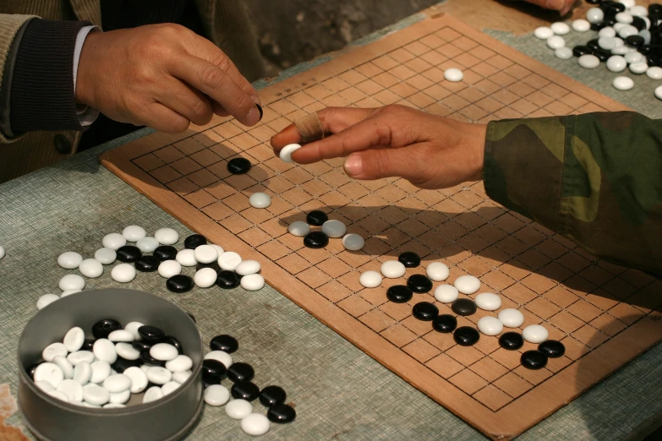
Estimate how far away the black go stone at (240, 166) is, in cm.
162.0
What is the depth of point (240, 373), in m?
1.380
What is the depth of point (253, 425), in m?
1.342
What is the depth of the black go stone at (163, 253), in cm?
149.9
